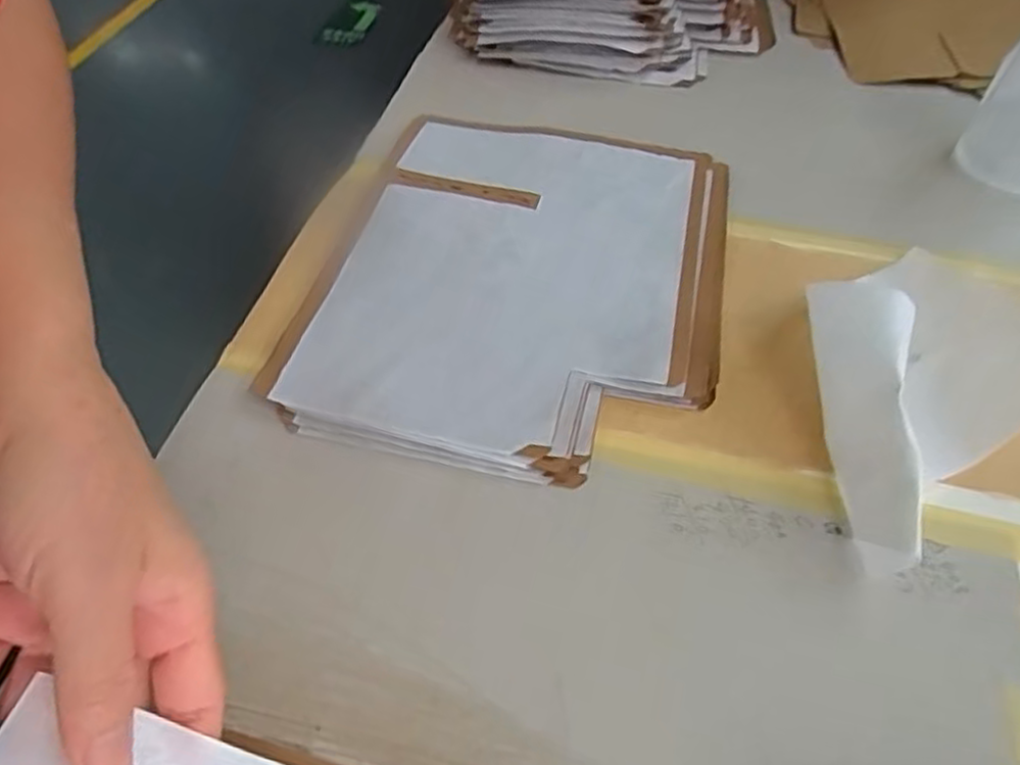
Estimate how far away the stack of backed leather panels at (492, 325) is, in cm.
39.5
